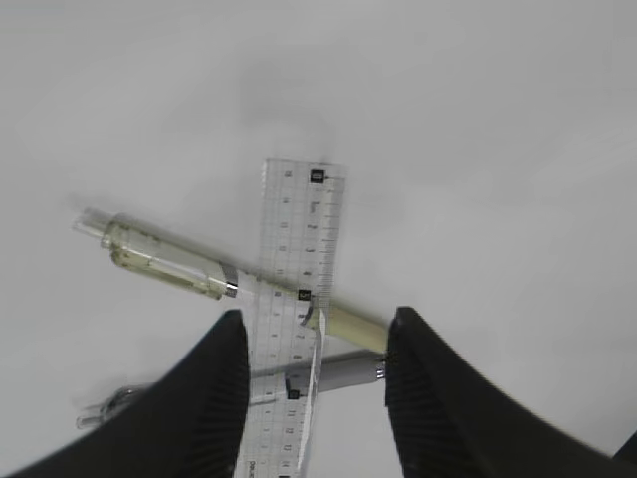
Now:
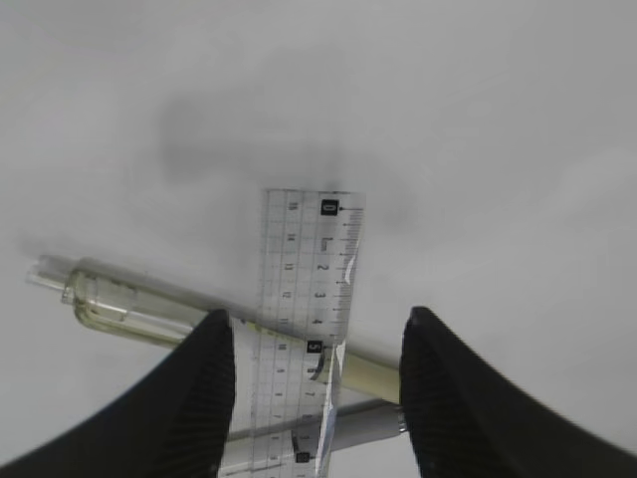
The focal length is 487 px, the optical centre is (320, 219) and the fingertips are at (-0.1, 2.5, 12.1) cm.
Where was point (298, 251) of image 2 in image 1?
[291, 212]
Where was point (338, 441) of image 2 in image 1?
[325, 383]
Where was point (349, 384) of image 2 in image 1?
[334, 332]
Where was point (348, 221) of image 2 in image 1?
[333, 188]
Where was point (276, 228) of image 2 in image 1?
[273, 192]
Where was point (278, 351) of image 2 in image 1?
[274, 297]
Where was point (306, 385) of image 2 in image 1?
[296, 329]
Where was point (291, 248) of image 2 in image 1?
[285, 209]
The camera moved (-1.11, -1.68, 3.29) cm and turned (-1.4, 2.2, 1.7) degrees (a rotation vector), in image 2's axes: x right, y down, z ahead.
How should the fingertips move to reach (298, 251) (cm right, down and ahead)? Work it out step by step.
Same point in image 1: (291, 212)
Lens distortion: small
Without the rotation = (291, 212) rotated by (1.4, -2.2, -1.7) degrees = (272, 201)
Disparity in y = 201 - 251 = -50 px
Pixels from centre = 201 - 219 = -18 px
Depth = (focal length · move down - pixels from centre · move ahead) / disparity = (487 · (-1.68) - (-18) · 3.29) / (-50) = (-818.16 - (-59.22)) / (-50) = -758.94 / (-50) = 15.2 cm
Right of the camera = (x - centre x) · depth / focal length = (298 - 320) · 15.2 / 487 = -0.7 cm
Down from the camera = (y - centre y) · depth / focal length = (251 - 219) · 15.2 / 487 = 1.0 cm
Offset = (right, down, depth) - fingertips = (-0.7, 1.0, 15.2) - (-0.1, 2.5, 12.1) = (-0.6, -1.5, 3.1) cm
Between the fingers? no
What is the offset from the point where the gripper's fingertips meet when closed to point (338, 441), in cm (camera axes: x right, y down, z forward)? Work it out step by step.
Same point in image 1: (325, 383)
Lens distortion: small
Without the rotation = (325, 383) rotated by (1.4, -2.2, -1.7) degrees = (311, 370)
Disparity in y = 370 - 441 = -71 px
Pixels from centre = 370 - 219 = 151 px
Depth = (focal length · move down - pixels from centre · move ahead) / disparity = (487 · (-1.68) - 151 · 3.29) / (-71) = (-818.16 - 496.79) / (-71) = -1314.95 / (-71) = 18.5 cm
Right of the camera = (x - centre x) · depth / focal length = (338 - 320) · 18.5 / 487 = 0.7 cm
Down from the camera = (y - centre y) · depth / focal length = (441 - 219) · 18.5 / 487 = 8.4 cm
Offset = (right, down, depth) - fingertips = (0.7, 8.4, 18.5) - (-0.1, 2.5, 12.1) = (0.8, 5.9, 6.4) cm
Between the fingers? no
